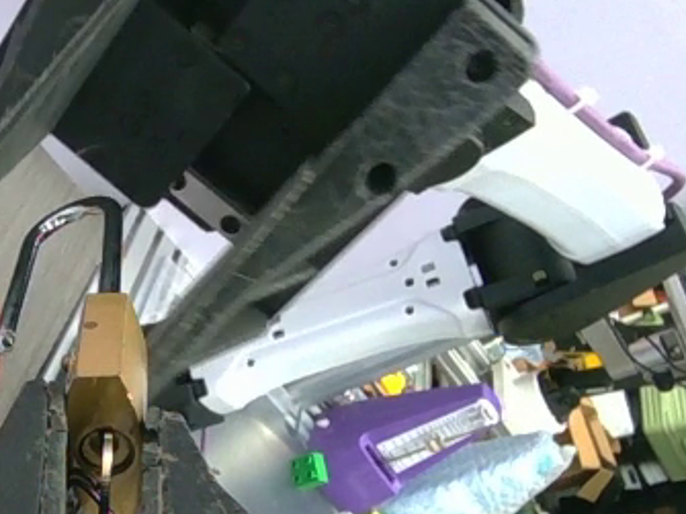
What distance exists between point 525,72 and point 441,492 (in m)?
0.896

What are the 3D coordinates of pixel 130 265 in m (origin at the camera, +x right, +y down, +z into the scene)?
(-0.213, 0.008, 0.870)

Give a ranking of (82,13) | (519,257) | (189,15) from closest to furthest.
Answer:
(82,13) < (189,15) < (519,257)

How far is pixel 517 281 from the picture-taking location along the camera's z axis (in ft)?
1.891

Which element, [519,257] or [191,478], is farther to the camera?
[519,257]

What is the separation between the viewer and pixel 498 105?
0.681 feet

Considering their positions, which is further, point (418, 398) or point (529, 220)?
point (418, 398)

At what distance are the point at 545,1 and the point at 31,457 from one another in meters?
0.752

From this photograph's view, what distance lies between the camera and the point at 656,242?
1.786 feet

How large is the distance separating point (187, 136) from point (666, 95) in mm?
679

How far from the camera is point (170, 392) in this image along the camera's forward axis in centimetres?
60.3

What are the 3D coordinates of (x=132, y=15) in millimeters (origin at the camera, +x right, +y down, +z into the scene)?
(-52, -60, 216)

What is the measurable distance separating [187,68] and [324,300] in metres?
0.404

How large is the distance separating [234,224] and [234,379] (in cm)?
36.6

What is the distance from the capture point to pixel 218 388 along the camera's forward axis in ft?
1.980

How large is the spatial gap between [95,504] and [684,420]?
13.570 ft

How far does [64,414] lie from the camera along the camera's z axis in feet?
0.399

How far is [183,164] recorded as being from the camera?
23.9 centimetres

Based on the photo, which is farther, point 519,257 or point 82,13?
point 519,257

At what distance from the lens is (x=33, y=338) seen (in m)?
0.704

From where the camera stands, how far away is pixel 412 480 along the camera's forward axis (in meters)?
1.026

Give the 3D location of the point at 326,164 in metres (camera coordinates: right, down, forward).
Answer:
(-0.005, -0.020, 0.204)

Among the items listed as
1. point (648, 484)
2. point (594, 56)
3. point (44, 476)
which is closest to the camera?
point (44, 476)
